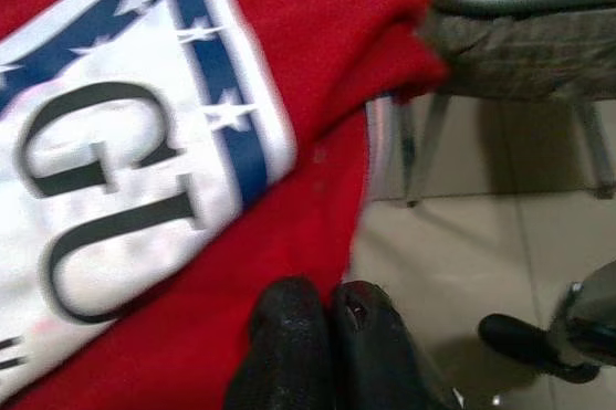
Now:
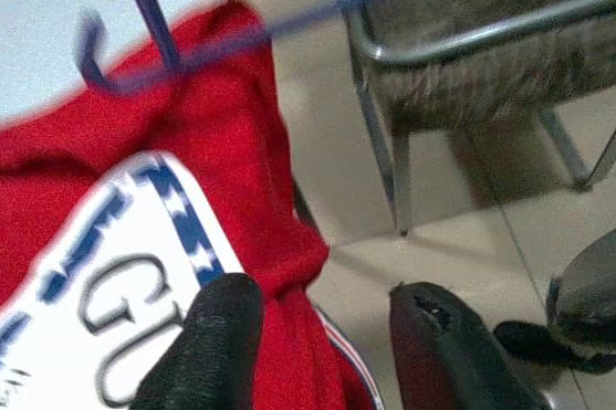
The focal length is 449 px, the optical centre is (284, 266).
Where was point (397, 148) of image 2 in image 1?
[435, 107]
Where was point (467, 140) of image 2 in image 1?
[498, 119]
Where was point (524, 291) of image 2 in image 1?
[520, 287]
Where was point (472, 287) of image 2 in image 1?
[469, 273]
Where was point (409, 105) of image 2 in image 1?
[465, 58]
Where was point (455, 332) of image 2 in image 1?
on the gripper
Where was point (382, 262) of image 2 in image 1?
[382, 228]
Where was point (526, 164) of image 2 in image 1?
[553, 157]
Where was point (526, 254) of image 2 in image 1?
[531, 251]
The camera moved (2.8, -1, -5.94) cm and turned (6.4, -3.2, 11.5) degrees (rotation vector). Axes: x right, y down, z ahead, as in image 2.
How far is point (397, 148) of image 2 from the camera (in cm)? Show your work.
Same point in image 1: (435, 107)
Lens distortion: small
Corrected for the turn = (435, 107) rotated by (-6.4, 3.2, -11.5) degrees = (428, 130)
Shift in x = 428 - 397 = 31 px
Pixels from centre = 428 - 284 = 144 px
Depth = (focal length * move right - pixels from centre * move ahead) / shift = (449 * 2.8 - 144 * (-5.94)) / 31 = (1257.2 - (-855.36)) / 31 = 2112.56 / 31 = 68.1 cm
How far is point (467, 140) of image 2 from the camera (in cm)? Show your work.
Same point in image 1: (498, 119)
Lens distortion: small
Corrected for the turn = (498, 119) rotated by (-6.4, 3.2, -11.5) degrees = (493, 128)
Shift in x = 493 - 467 = 26 px
Pixels from centre = 493 - 284 = 209 px
Depth = (focal length * move right - pixels from centre * move ahead) / shift = (449 * 2.8 - 209 * (-5.94)) / 26 = (1257.2 - (-1241.46)) / 26 = 2498.66 / 26 = 96.1 cm
